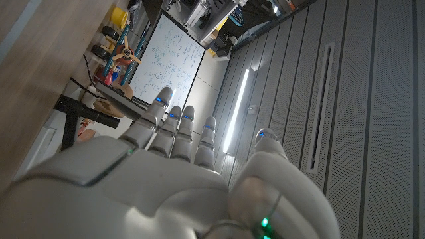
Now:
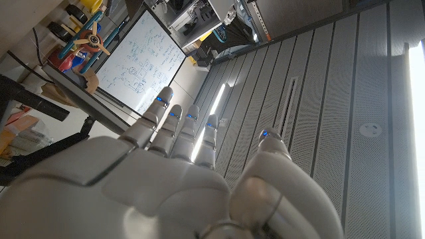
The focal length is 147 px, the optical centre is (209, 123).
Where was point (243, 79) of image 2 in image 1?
[268, 60]
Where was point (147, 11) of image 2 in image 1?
[162, 15]
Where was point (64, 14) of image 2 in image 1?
[101, 36]
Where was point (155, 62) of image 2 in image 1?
[177, 63]
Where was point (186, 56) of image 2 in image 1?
[205, 49]
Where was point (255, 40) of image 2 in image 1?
[277, 13]
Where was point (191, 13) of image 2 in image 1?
[204, 4]
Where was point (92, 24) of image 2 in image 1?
[123, 39]
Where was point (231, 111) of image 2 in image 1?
[259, 96]
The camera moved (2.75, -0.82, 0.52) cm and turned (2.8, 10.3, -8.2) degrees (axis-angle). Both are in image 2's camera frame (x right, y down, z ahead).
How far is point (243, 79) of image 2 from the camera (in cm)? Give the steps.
Same point in image 1: (268, 60)
Lens distortion: small, but non-square pixels can throw off triangulation
Estimated depth ≈ 224.1 cm
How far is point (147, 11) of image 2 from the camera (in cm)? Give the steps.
Same point in image 1: (162, 15)
Lens distortion: small, but non-square pixels can throw off triangulation
Estimated depth ≈ 187.9 cm
